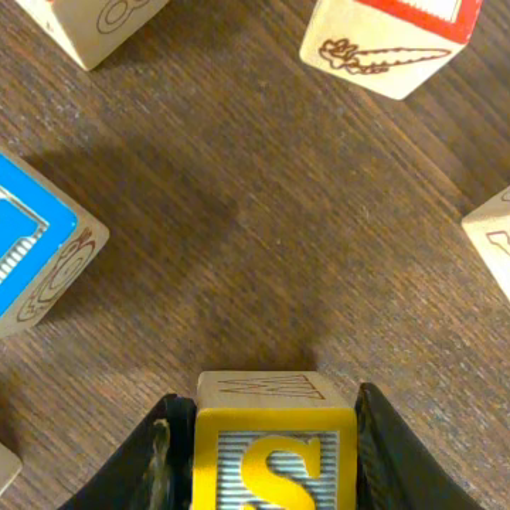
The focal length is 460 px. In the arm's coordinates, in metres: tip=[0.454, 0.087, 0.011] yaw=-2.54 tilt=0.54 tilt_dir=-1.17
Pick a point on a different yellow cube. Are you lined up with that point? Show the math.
Different yellow cube: at (275, 424)
Spot straight below the gripper: (254, 418)
Error right in the image ~ 0.001 m
Error up in the image ~ 0.004 m
Image right, in the arm's axes = (cos(yaw), sin(yaw)) = (cos(-2.54), sin(-2.54)) = (-0.824, -0.566)
Image up, in the arm's axes = (-sin(yaw), cos(yaw)) = (0.566, -0.824)
Move = error right * image right + error up * image up = 0.001 * (-0.824, -0.566) + 0.004 * (0.566, -0.824) = (0.001, -0.004) m
New position = tip + move = (0.454, 0.087) + (0.001, -0.004) = (0.455, 0.083) m
Distance to move = sqrt(0.001**2 + (-0.004)**2) = 0.004 m
Lined up (within 0.02 m)? 0.004 < 0.02, so yes
